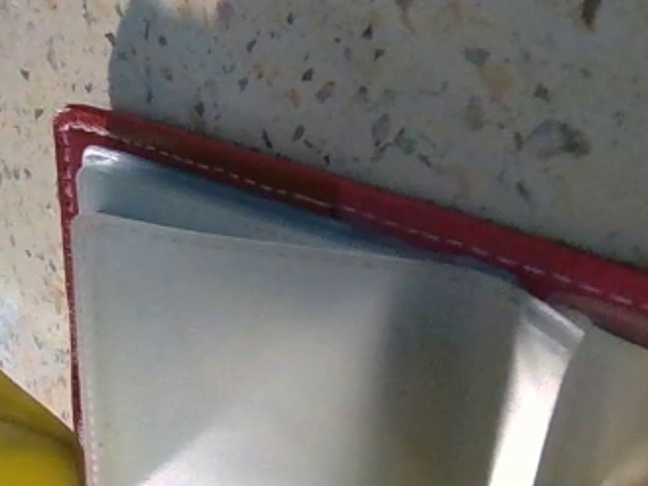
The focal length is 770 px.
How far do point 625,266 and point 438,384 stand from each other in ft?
0.079

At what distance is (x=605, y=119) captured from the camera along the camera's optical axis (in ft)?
0.234

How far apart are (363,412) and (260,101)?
42 millimetres

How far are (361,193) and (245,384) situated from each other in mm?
32

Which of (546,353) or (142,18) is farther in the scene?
(142,18)

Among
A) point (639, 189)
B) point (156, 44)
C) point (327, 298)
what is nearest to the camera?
point (639, 189)

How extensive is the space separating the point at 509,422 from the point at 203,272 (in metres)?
0.046

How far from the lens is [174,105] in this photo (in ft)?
0.373

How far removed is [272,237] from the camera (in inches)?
3.84

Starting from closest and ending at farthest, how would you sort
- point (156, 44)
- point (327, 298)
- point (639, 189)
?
point (639, 189)
point (327, 298)
point (156, 44)

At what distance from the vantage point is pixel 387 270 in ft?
0.281

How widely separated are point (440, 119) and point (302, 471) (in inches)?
1.92

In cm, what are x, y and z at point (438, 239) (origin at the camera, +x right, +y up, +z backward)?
(1.2, 0.0, -8.5)

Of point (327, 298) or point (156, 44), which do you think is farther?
point (156, 44)

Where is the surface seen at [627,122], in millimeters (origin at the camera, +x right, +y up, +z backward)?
(26, 10, -70)

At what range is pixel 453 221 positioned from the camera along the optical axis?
0.083 metres

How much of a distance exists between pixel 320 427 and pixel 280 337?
0.041 feet

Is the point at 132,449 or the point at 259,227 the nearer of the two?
the point at 259,227

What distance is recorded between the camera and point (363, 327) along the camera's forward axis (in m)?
0.089

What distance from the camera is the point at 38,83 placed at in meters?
0.140

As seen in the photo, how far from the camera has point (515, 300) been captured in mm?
78

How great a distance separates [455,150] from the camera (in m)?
0.083

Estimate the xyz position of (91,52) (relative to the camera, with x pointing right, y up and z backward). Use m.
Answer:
(-0.038, 0.031, -0.125)
